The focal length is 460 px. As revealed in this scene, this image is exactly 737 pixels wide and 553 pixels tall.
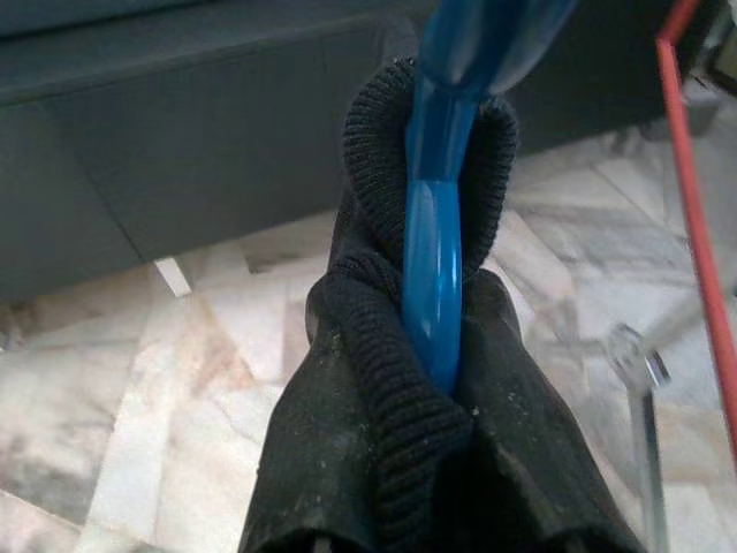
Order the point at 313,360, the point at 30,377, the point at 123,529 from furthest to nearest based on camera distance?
the point at 30,377 → the point at 123,529 → the point at 313,360

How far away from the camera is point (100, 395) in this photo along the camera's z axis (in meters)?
0.87

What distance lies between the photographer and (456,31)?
0.08 meters

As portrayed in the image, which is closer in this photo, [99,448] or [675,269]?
[99,448]

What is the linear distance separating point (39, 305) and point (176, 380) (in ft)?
1.33

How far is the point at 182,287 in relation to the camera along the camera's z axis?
0.99 m

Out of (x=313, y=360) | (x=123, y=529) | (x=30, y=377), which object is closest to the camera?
(x=313, y=360)

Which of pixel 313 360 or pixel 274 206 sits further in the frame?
pixel 274 206

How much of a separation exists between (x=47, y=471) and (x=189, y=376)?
27.1cm

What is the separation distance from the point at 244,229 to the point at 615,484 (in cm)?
75.1

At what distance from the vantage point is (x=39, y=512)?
75.4cm

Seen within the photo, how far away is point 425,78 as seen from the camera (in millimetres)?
71

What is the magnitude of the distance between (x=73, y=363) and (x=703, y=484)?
3.775 ft

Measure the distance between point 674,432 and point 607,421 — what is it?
11.2cm

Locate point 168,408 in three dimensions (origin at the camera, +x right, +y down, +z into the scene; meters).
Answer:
(-0.363, 0.234, 0.840)

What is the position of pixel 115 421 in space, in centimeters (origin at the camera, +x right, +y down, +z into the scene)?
(-45.6, 25.5, 83.2)

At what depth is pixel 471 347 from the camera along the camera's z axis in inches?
2.71

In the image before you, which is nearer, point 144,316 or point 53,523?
point 53,523

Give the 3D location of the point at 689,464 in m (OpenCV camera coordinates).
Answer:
(0.531, 0.306, 0.761)

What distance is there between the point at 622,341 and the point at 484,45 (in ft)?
1.86

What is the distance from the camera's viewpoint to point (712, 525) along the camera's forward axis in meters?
0.70

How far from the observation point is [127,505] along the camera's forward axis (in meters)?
0.75

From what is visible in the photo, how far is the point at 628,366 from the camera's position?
0.55m
